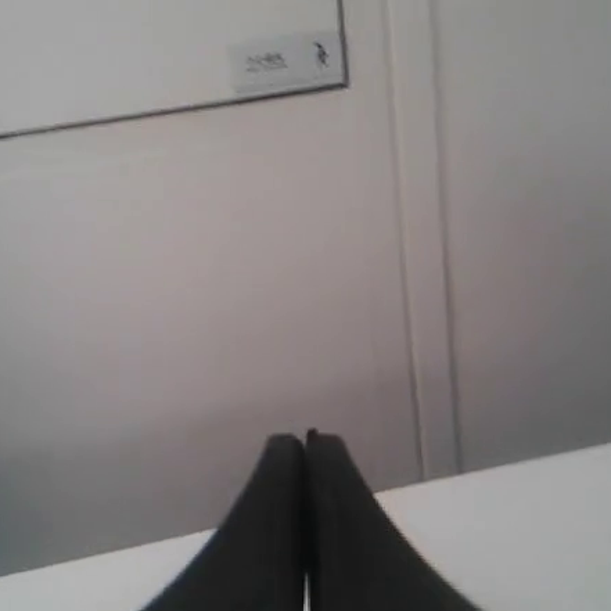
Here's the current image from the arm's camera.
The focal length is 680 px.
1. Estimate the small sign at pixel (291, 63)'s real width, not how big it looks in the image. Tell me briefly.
The span of the small sign at pixel (291, 63) from edge to edge is 6.7 cm.
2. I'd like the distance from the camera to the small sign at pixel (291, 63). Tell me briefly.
The small sign at pixel (291, 63) is at a depth of 90.4 cm.
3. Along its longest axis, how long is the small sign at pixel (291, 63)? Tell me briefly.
From one end to the other, the small sign at pixel (291, 63) is roughly 14.7 cm.
